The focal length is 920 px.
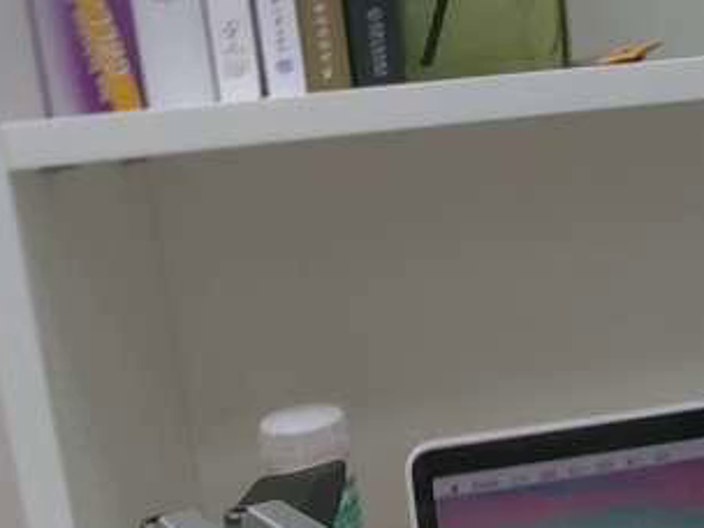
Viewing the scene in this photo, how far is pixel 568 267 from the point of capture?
2.056 ft

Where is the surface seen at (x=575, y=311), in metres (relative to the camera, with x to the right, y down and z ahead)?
(0.157, 0.034, 0.631)

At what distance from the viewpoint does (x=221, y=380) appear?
2.093 feet

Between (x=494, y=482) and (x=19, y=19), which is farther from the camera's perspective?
(x=19, y=19)

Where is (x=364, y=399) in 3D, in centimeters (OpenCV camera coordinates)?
(1.0, 9.4, 63.9)

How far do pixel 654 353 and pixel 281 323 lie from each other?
0.865 ft

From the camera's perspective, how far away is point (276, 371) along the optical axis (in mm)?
637

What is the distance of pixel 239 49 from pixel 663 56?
1.052ft

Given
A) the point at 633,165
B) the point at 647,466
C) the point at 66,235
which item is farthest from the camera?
the point at 633,165

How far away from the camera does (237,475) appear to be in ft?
2.122

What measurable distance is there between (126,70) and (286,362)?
0.856 ft

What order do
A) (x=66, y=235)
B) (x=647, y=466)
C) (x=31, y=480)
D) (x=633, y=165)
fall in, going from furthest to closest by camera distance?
(x=633, y=165), (x=66, y=235), (x=31, y=480), (x=647, y=466)

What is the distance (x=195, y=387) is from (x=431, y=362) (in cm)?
16.0

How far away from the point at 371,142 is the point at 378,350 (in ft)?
0.466

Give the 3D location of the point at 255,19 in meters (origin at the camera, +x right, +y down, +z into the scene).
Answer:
(-0.042, -0.110, 0.423)

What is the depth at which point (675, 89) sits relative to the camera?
37.2cm

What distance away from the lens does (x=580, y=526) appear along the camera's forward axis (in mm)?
327

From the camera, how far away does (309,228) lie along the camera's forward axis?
62.4 cm

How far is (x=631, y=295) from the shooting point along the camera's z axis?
0.629 m

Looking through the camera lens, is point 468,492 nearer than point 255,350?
Yes

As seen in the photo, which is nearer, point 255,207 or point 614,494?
point 614,494

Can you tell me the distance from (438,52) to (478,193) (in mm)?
154

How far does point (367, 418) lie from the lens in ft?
2.104
